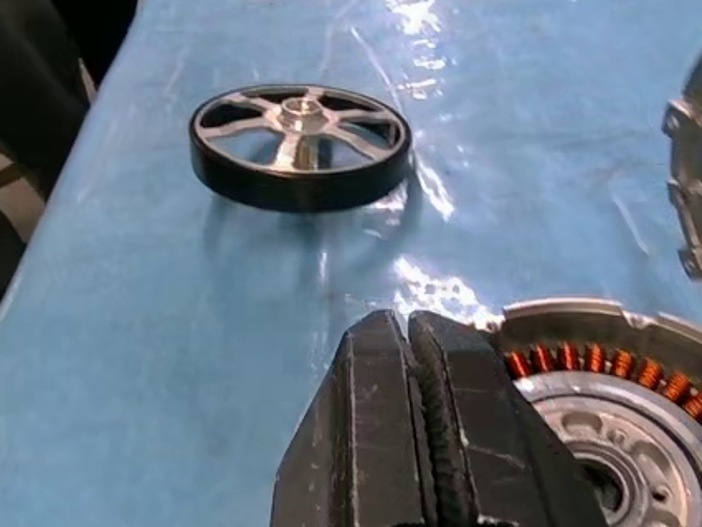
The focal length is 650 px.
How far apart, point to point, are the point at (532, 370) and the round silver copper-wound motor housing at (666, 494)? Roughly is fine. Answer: 4 cm.
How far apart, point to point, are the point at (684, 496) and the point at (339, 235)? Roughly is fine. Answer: 15 cm.
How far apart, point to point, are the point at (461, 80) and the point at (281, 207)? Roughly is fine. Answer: 12 cm.
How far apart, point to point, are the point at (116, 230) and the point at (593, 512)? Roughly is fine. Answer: 25 cm.
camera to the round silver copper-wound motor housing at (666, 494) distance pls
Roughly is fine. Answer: 13 cm.
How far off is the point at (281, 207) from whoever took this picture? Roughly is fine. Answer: 23 cm.
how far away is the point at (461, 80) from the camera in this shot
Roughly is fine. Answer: 30 cm.
